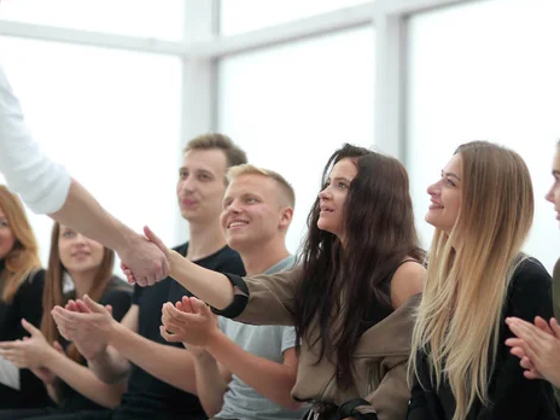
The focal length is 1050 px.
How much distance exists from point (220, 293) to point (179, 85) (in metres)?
3.47

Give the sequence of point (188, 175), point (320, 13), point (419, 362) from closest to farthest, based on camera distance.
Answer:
point (419, 362) → point (188, 175) → point (320, 13)

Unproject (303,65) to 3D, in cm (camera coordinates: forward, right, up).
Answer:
(552, 12, 76)

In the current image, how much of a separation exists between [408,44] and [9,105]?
3.22 meters

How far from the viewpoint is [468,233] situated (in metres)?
2.49

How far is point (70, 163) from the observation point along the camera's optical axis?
565 cm

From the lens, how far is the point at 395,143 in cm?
486

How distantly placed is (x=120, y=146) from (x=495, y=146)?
356 centimetres

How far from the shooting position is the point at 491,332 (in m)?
2.40

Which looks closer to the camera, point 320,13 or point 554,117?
point 554,117

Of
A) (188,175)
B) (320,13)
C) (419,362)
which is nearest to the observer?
(419,362)

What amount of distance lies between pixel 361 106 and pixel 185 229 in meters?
1.36

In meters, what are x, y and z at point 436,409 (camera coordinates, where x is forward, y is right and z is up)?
(2.49, 0.37, -0.47)

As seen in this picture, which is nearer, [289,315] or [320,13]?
[289,315]

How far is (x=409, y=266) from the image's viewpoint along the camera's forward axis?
2721 millimetres

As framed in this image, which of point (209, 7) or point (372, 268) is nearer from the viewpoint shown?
point (372, 268)

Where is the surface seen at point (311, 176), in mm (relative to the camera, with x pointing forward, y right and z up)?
(5376, 164, 170)

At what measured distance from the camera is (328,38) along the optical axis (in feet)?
17.6

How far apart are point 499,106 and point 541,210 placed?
1.70 feet

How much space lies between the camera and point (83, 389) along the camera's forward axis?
3.64 metres

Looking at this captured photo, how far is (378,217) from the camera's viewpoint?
2756mm

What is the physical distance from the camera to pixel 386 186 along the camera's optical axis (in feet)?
9.16

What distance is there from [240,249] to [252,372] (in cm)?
49
